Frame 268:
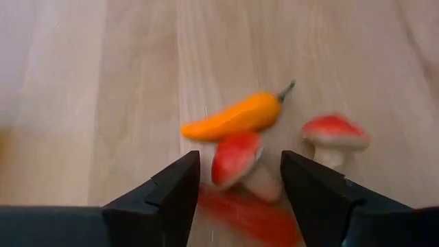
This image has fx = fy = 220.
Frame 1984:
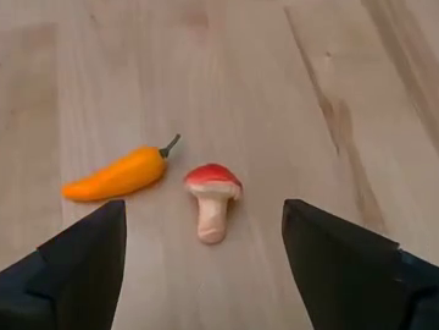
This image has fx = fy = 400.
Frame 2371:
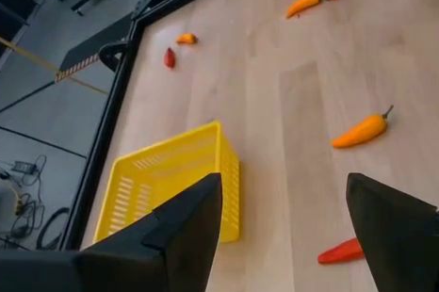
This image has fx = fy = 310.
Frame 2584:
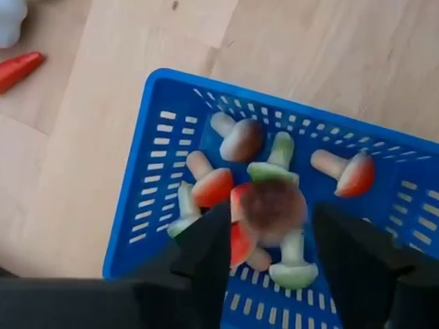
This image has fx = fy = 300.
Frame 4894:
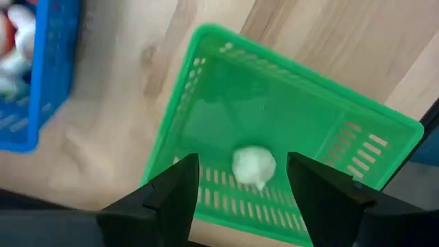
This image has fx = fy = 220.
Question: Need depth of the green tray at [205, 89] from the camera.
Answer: 17.0 cm.

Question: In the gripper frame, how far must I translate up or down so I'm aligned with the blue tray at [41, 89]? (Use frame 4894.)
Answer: Up: 3.5 cm.

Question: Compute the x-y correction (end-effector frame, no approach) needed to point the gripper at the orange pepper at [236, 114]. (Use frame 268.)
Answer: Left: 0.3 cm, up: 2.3 cm.

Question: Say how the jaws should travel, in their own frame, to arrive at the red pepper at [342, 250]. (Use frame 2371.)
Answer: Right: 5.2 cm, down: 10.5 cm, forward: 9.4 cm.

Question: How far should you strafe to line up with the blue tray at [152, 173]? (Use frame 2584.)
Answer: Left: 5.7 cm.

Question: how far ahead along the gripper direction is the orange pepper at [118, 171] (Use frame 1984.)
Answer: 7.8 cm.

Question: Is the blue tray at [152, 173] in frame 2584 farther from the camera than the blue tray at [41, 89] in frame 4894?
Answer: Yes.

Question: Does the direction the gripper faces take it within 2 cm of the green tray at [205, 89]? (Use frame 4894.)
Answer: No.

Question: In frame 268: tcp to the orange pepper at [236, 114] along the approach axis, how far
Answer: 0.8 cm.

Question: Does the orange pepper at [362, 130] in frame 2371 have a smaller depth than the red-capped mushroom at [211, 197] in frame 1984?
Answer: No.

